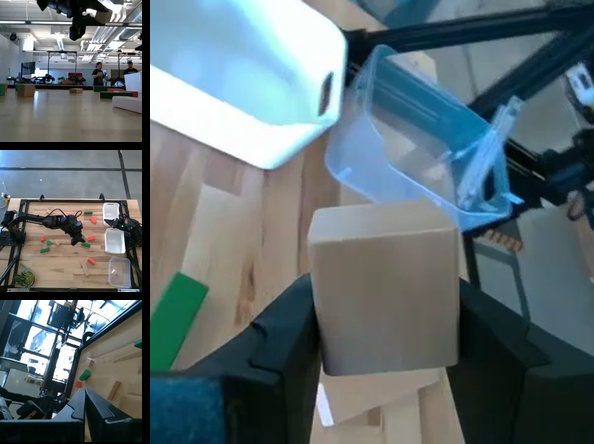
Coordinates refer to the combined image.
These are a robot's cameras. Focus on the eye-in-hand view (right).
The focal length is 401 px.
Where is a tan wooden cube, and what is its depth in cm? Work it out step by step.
Location: (386, 286)
Opposite edges: (313, 291), (459, 285)
Size in pixels = sqrt((459 - 313)^2 + (291 - 285)^2) = 146 px
Actual size ≈ 3.0 cm
Depth = focal length * actual size / size in pixels = 401 * 3.0 / 146 = 8.2 cm
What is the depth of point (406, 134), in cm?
51.7
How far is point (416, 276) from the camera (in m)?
0.083
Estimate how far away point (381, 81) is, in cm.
46.3
